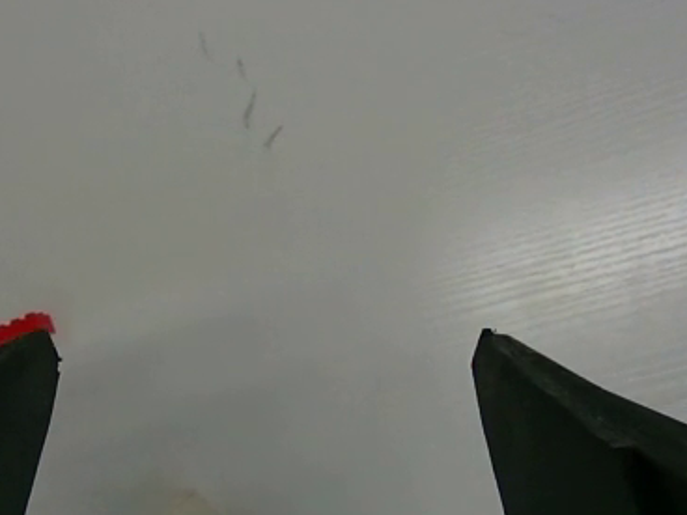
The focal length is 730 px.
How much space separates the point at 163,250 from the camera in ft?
1.109

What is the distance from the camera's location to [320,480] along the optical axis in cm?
32.5

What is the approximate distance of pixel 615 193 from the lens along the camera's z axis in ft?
1.076

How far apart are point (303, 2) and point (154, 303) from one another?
0.157 meters

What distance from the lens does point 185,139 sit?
1.120ft

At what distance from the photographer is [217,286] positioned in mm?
335

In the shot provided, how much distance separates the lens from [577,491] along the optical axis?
9.9 cm

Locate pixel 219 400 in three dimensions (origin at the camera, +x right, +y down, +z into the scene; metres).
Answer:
(-0.057, 0.065, 0.331)

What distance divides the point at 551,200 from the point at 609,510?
0.830 feet

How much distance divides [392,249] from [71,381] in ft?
0.531

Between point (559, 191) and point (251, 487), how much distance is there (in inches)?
7.50

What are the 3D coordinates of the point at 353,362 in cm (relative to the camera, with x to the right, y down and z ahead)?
(0.4, 4.7, 32.9)

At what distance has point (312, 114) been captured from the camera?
0.339 metres

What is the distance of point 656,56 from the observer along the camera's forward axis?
0.331 metres

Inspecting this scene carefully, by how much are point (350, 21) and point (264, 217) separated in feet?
0.327

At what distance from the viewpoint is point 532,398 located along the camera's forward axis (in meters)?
0.117

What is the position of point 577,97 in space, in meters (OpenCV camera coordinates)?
(0.104, -0.071, 0.332)

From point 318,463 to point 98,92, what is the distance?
203mm

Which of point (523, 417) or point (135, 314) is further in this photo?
point (135, 314)

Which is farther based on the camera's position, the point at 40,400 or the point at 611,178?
the point at 611,178

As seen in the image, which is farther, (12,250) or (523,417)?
(12,250)
